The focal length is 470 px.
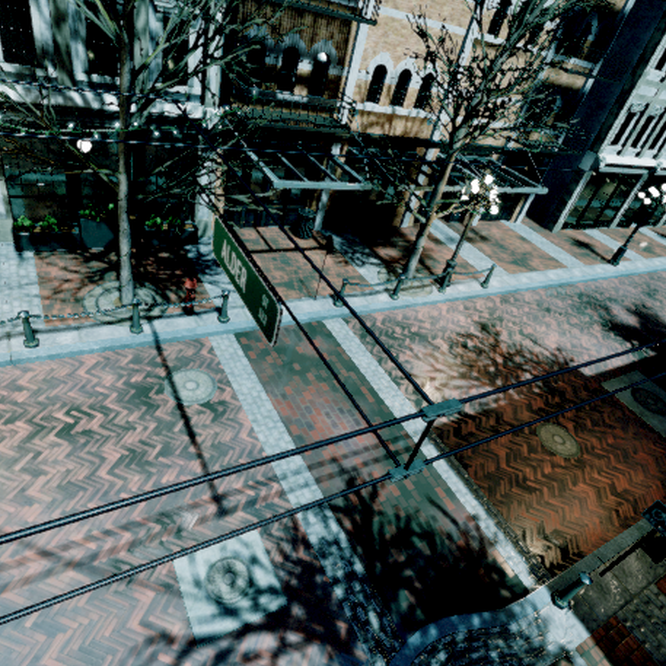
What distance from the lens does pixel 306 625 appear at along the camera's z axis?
262 inches

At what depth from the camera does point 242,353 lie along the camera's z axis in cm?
1086

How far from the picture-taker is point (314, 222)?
1553 centimetres

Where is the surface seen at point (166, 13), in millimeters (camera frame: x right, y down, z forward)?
(-3790, -7254, 10685)

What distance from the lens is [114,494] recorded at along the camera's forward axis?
7.52 m

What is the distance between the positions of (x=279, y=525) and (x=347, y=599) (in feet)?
5.16

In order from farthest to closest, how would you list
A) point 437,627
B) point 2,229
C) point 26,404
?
point 2,229 → point 26,404 → point 437,627

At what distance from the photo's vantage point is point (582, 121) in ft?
67.9

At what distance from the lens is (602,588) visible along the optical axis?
8.11 meters

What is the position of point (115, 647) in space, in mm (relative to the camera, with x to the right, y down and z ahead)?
(-2800, 4059, 5940)

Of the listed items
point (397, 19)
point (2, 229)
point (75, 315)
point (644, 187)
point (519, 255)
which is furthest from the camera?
point (644, 187)

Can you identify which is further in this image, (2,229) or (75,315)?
(2,229)

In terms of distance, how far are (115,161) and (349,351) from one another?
779 cm

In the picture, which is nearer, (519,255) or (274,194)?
(274,194)

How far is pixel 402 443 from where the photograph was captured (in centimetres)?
982

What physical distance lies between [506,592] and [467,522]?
1.27 m

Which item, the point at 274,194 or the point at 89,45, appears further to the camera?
the point at 274,194

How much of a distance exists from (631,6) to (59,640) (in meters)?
24.2

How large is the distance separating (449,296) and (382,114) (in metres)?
6.28

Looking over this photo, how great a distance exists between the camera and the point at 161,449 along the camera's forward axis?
8365mm

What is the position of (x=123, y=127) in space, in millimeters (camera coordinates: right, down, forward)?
(-3827, -3732, 8517)

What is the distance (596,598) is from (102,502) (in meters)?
8.39

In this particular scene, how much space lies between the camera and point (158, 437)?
8546 mm
